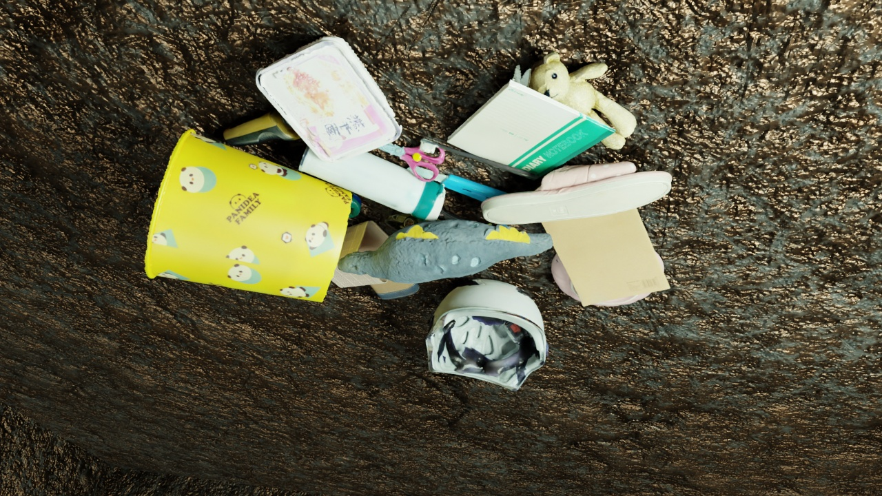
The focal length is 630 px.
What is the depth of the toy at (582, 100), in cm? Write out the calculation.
Edge pixels: (543, 57), (635, 129)
Real size parallel to the image plane ≈ 14.6 cm
Size in the image = √((635 − 543)² + (129 − 57)²) = 117 px
Distance = focal length × real size ÷ size in the image = 630 × 14.6 ÷ 117 = 78.6 cm
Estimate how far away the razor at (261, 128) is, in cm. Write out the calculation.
Edge pixels: (223, 135), (292, 129)
Real size parallel to the image plane ≈ 10.3 cm
Size in the image = √((292 − 223)² + (135 − 129)²) = 69 px
Distance = focal length × real size ÷ size in the image = 630 × 10.3 ÷ 69 = 94.0 cm
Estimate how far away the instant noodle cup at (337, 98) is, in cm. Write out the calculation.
Edge pixels: (294, 53), (365, 152)
Real size parallel to the image plane ≈ 16.5 cm
Size in the image = √((365 − 294)² + (152 − 53)²) = 122 px
Distance = focal length × real size ÷ size in the image = 630 × 16.5 ÷ 122 = 85.2 cm
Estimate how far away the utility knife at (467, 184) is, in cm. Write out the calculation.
Edge pixels: (419, 168), (499, 195)
Real size parallel to the image plane ≈ 13.3 cm
Size in the image = √((499 − 419)² + (195 − 168)²) = 84 px
Distance = focal length × real size ÷ size in the image = 630 × 13.3 ÷ 84 = 99.8 cm
